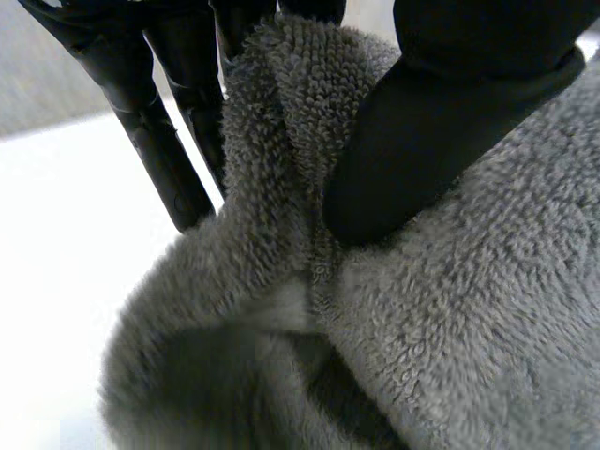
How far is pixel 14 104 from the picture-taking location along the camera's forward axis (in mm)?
537

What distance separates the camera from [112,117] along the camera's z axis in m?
0.58

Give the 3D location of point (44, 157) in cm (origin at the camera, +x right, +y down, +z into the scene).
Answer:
(-34.7, -9.6, 49.4)

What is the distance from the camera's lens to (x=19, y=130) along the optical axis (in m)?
0.55

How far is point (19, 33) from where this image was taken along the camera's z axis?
1.646ft

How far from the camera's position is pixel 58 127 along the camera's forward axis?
0.56 meters

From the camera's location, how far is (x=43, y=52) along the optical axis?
52.3cm

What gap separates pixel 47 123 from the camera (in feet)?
1.86

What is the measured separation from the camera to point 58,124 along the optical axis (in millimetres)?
572

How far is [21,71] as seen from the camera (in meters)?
0.52
